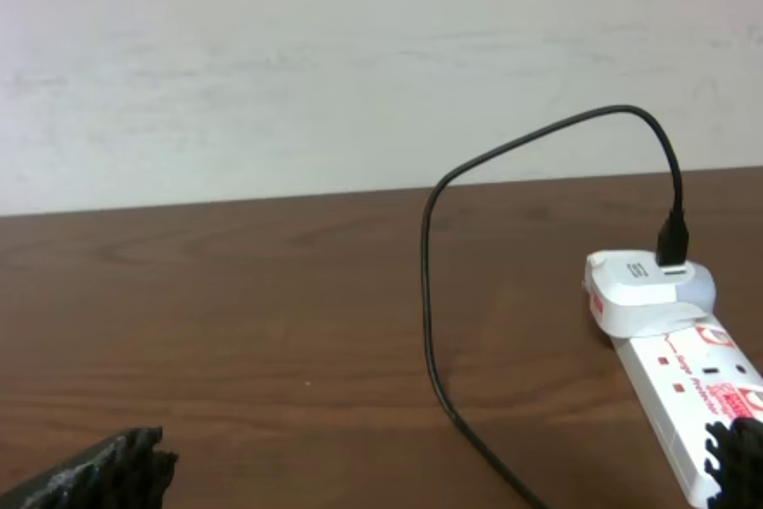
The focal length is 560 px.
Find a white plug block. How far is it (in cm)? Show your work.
Pixel: (698, 382)
Edge pixels: (653, 427), (755, 370)
Size in pixels = sqrt((755 - 653)^2 + (427 - 370)^2) = 117 px
Physical size ≈ 6.1 cm
Depth = focal length * physical size / size in pixels = 560 * 6.1 / 117 = 29.2 cm
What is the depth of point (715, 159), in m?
0.614
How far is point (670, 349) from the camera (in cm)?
31.6
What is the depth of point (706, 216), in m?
0.499
